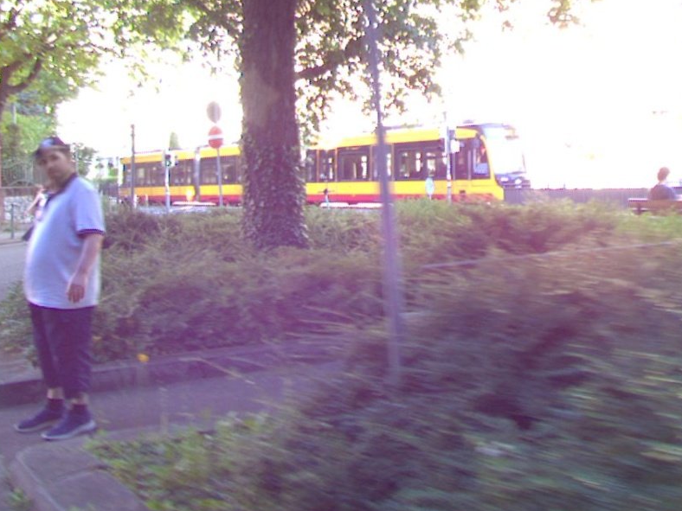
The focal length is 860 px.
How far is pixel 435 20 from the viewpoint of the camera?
20345mm

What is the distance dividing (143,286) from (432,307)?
2.31 meters

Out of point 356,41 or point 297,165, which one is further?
point 356,41

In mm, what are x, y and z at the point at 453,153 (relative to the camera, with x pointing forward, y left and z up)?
(31556, -4211, 3669)

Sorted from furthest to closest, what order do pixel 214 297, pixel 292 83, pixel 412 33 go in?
pixel 412 33
pixel 292 83
pixel 214 297

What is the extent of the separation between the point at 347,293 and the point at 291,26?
14.5 ft

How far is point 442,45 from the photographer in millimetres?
18887

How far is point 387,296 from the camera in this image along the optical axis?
723 centimetres

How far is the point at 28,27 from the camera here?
26277 millimetres

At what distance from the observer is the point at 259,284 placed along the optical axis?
7.04 meters

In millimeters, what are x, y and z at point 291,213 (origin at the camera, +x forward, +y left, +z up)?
(10168, 564, 474)

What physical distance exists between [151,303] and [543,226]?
3559 mm

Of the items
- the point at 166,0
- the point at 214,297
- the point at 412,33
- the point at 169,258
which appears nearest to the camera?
the point at 214,297

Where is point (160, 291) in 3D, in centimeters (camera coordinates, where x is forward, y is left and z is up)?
(687, 138, -27)

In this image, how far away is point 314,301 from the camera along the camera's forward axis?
710cm

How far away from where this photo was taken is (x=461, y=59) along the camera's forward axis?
20378mm

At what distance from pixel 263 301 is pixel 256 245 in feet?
9.77

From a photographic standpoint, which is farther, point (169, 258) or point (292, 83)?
point (292, 83)

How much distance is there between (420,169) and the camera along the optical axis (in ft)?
114

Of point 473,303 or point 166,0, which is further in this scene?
point 166,0

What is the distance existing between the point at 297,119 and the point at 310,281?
3655 millimetres

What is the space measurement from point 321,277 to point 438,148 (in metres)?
25.2

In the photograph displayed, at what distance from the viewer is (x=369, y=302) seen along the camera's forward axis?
6.76m
